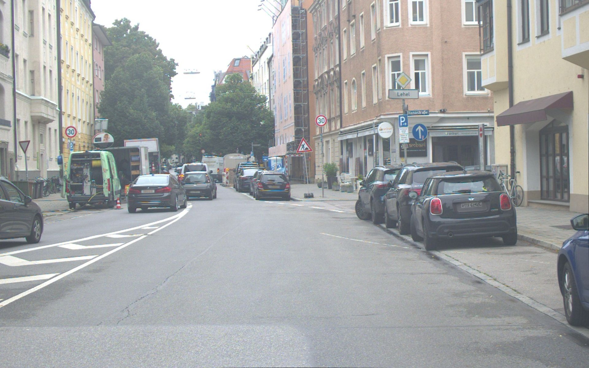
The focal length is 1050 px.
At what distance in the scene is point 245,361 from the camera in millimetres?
8522

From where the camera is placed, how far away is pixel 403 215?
25616 mm

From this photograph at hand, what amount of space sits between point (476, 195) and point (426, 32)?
32957 millimetres

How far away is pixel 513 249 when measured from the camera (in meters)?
19.3

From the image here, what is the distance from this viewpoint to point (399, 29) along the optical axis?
170 ft

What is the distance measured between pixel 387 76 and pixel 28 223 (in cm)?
3397

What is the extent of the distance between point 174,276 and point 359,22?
5155 centimetres

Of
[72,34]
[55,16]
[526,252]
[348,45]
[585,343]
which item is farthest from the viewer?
[72,34]

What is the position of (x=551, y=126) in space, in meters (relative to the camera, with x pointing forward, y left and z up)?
(31.86, -7.86, 1.61)

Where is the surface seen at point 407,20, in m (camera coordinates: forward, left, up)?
(55.48, -6.06, 8.37)

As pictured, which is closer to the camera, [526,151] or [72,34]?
[526,151]

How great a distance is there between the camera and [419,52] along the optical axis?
51.2 meters

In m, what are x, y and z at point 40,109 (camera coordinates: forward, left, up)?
(62.26, 14.91, 4.15)

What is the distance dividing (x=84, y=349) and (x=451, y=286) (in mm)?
6290

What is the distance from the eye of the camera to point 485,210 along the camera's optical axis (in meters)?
19.2

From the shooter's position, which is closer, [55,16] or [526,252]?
[526,252]

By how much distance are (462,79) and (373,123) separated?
9.06 m

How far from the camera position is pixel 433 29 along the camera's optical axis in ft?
168

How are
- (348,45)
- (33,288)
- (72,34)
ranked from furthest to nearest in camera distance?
(72,34)
(348,45)
(33,288)

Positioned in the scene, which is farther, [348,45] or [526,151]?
[348,45]

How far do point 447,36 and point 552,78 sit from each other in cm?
2105

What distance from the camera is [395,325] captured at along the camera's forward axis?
34.2 feet

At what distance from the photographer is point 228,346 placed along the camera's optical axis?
9319mm
